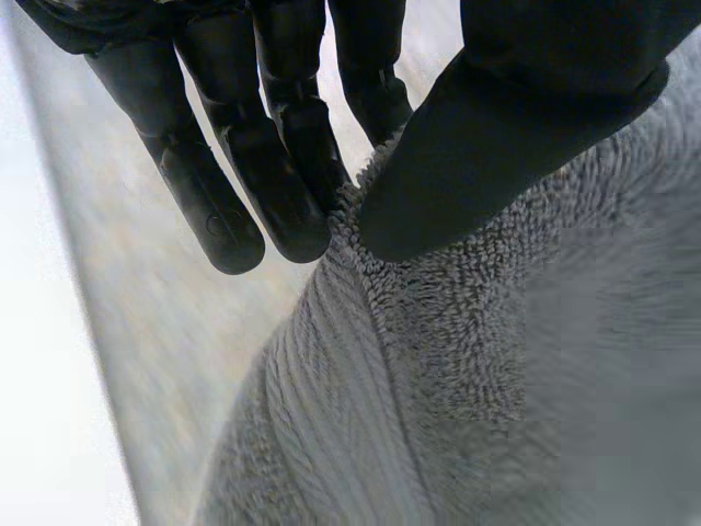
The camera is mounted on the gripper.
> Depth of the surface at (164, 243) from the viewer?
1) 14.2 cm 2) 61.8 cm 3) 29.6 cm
2
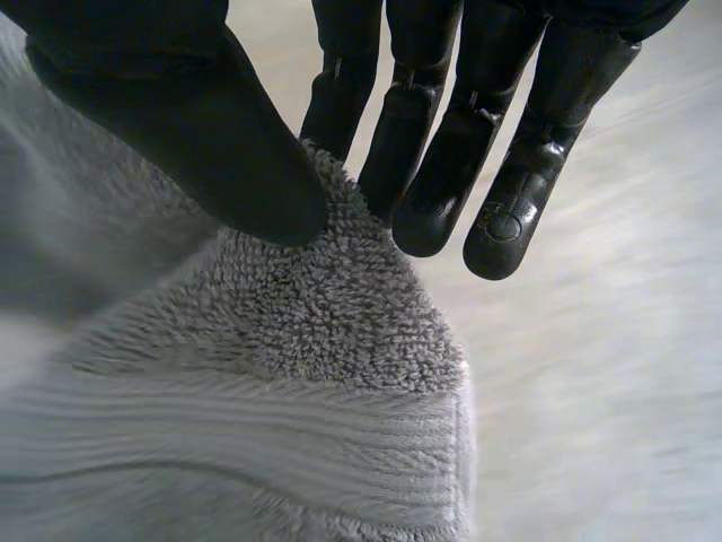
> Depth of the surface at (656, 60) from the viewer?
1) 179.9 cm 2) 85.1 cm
2
